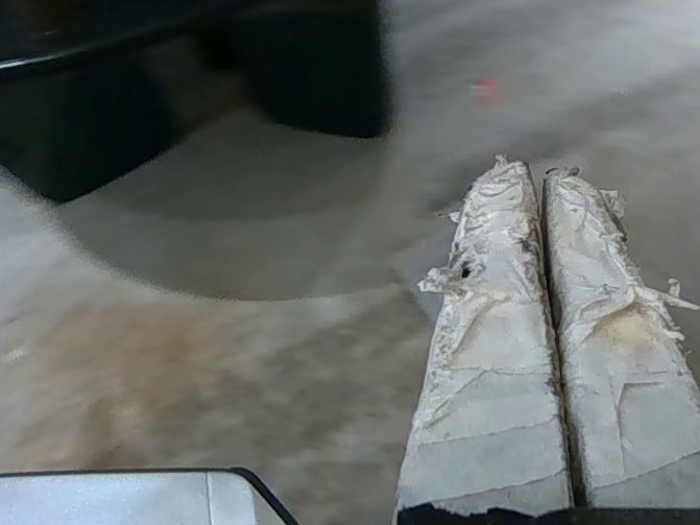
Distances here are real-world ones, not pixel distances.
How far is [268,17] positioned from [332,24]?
0.097 m

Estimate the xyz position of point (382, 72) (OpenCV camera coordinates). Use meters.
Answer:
(0.048, -0.273, 0.963)

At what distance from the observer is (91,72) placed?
102.8cm

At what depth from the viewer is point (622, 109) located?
1.002 metres

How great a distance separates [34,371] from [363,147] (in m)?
0.543

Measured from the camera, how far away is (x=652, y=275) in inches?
32.05

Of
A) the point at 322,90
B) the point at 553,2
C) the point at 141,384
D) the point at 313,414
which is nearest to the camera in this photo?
the point at 313,414

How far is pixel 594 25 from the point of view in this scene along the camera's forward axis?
3.773ft

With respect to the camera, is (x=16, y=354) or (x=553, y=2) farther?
(x=553, y=2)

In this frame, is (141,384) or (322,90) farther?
(322,90)

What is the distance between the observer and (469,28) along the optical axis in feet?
4.007

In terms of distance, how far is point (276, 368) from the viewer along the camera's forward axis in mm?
872

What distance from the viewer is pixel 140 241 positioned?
106.6 centimetres

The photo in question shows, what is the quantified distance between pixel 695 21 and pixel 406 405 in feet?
2.856

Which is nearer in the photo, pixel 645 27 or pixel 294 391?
pixel 294 391

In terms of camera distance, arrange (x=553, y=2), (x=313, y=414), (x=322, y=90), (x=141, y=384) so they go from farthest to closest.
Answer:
(x=553, y=2) → (x=322, y=90) → (x=141, y=384) → (x=313, y=414)

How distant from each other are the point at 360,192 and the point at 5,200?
1.928 ft

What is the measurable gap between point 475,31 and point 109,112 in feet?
2.072

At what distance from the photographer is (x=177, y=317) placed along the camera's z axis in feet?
3.147

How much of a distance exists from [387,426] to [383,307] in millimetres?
163

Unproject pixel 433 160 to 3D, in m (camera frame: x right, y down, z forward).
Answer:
(0.130, -0.158, 1.029)

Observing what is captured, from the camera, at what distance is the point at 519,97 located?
1073 mm

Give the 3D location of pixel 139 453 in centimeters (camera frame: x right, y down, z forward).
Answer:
(-23.8, 22.1, 84.9)
